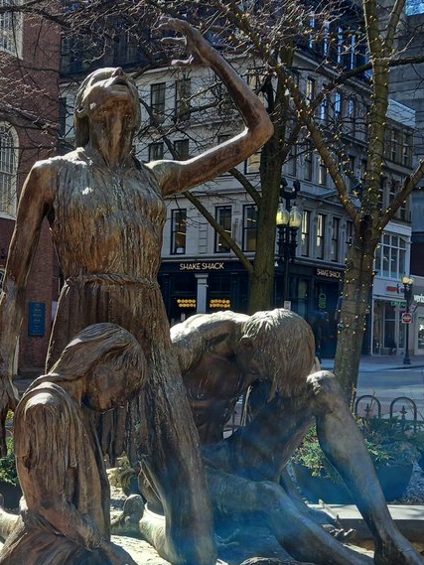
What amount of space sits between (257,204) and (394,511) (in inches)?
244

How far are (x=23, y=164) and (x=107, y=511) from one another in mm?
17955

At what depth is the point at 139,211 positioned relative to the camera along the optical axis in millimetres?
3472

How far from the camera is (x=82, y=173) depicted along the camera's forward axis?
3.47 m

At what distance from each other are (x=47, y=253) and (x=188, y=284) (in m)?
15.3

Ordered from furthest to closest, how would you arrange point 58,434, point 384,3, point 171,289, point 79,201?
point 171,289, point 384,3, point 79,201, point 58,434

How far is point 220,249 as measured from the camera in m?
40.6

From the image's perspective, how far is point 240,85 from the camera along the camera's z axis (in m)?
3.76

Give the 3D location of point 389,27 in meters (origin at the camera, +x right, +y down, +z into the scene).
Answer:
(2.22, -3.21, 10.94)

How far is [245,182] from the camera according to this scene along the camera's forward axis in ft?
41.1

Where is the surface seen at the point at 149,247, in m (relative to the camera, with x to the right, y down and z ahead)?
(-0.27, -0.15, 3.50)

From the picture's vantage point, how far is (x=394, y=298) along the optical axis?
5352cm

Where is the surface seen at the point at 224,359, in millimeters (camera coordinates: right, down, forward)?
(55, 355, 3789)

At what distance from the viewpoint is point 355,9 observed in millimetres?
14379

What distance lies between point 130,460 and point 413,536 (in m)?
4.18

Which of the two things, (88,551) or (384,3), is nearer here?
(88,551)

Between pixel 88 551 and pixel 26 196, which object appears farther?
pixel 26 196

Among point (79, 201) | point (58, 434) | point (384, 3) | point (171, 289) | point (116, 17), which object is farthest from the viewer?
point (171, 289)

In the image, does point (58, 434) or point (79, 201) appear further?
point (79, 201)

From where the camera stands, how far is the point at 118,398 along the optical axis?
3.01m

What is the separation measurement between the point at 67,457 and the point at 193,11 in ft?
30.5

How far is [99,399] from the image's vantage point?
2.97m

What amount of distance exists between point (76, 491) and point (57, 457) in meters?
0.16
